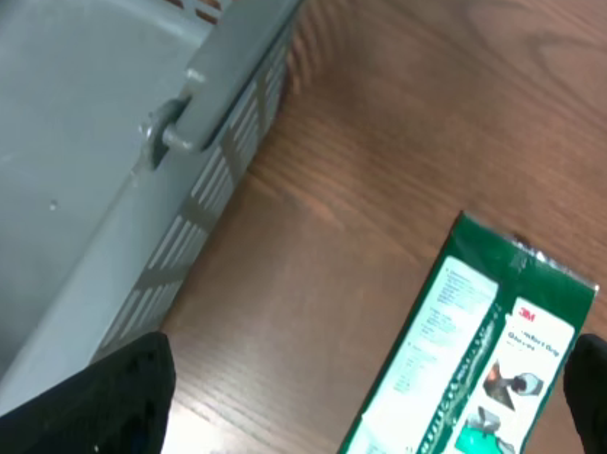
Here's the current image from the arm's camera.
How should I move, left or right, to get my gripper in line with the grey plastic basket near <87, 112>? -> left
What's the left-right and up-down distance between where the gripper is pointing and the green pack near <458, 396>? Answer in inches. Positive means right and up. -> [3, -10]
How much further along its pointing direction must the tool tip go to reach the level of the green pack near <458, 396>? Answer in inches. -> 8
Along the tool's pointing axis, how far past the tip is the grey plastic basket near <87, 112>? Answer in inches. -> 11
